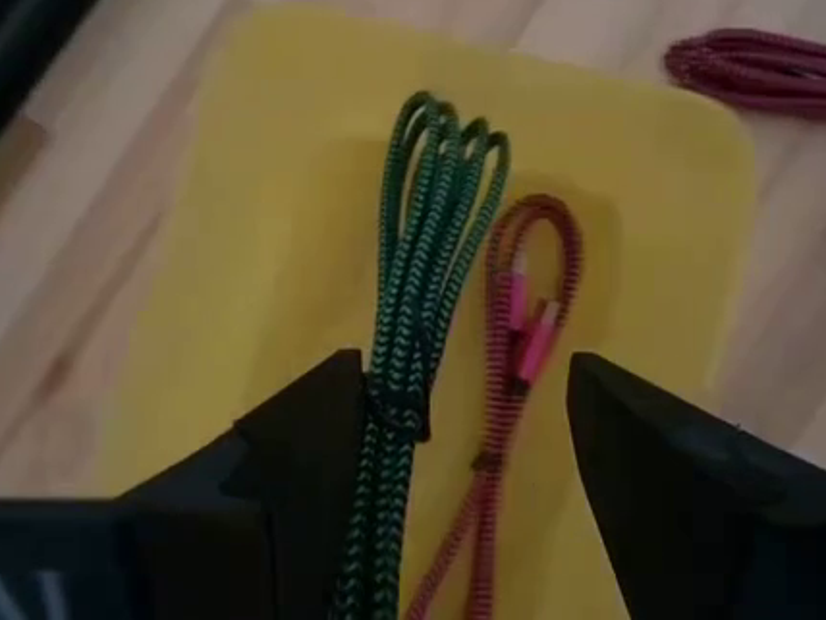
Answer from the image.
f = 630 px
Question: Where in the image do you see the small yellow rectangular tray, and how far from the camera (in mm)?
Answer: (x=282, y=178), 200 millimetres

